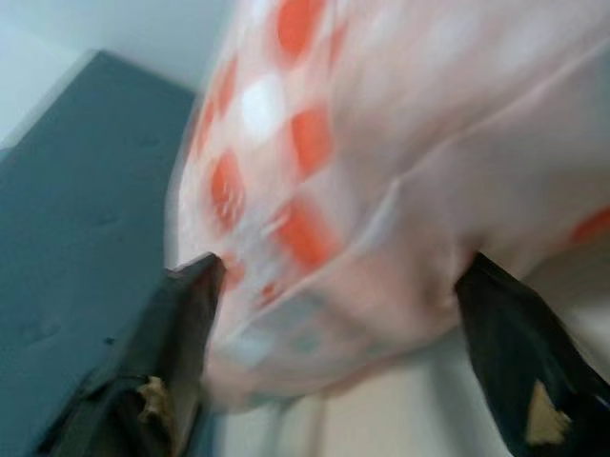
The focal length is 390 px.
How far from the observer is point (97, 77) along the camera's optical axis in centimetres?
91.2

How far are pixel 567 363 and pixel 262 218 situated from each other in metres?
0.090

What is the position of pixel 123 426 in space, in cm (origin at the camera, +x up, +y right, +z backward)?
(-3.2, -2.9, -6.0)

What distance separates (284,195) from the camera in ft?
0.377

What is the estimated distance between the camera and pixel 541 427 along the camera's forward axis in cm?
6.9

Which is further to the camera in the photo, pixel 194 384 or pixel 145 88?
pixel 145 88

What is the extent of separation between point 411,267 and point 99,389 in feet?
0.219

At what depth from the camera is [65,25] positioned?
2.874 feet

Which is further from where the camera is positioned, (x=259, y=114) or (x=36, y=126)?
(x=36, y=126)

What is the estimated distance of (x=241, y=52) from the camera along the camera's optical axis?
131 mm

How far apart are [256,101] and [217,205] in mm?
47

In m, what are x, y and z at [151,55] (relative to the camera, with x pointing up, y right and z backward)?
(0.400, -0.370, -0.912)

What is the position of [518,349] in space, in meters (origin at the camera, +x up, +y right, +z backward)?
(-0.025, 0.041, -0.075)

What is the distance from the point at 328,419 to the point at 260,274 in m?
0.133

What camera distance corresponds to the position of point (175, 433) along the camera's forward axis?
0.070 metres

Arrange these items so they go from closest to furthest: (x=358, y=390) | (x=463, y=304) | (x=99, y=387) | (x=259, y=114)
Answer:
(x=99, y=387)
(x=463, y=304)
(x=259, y=114)
(x=358, y=390)

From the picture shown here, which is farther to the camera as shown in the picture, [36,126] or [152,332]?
[36,126]

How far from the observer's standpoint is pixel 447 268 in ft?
0.287

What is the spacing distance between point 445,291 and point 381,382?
108mm

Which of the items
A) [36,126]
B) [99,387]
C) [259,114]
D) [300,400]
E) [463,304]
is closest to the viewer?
[99,387]

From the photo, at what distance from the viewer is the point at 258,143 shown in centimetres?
12.3

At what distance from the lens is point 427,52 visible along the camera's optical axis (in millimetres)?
64

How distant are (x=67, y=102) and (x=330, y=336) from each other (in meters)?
0.948
